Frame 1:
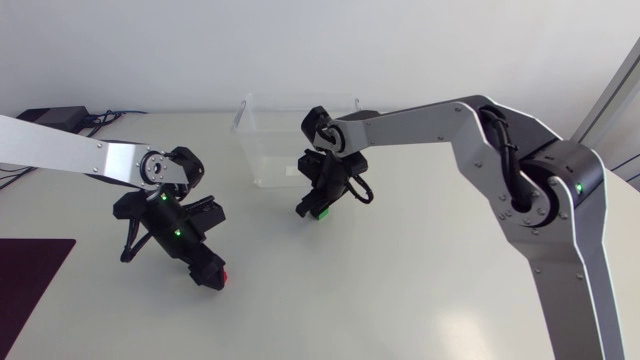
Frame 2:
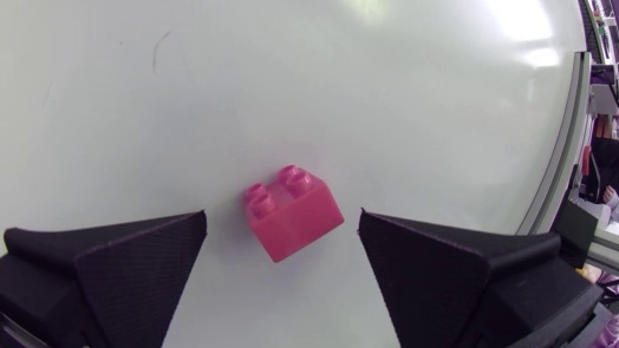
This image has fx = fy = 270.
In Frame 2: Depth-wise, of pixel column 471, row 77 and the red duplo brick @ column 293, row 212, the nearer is the red duplo brick @ column 293, row 212.
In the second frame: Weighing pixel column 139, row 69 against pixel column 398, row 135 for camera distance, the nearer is pixel column 139, row 69.
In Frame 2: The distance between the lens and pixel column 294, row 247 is 10.6 cm.
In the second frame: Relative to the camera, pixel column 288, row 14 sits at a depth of 11.2 cm.
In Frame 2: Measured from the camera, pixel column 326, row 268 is 15.0 cm away.
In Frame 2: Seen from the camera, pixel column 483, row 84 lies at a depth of 16.8 cm.
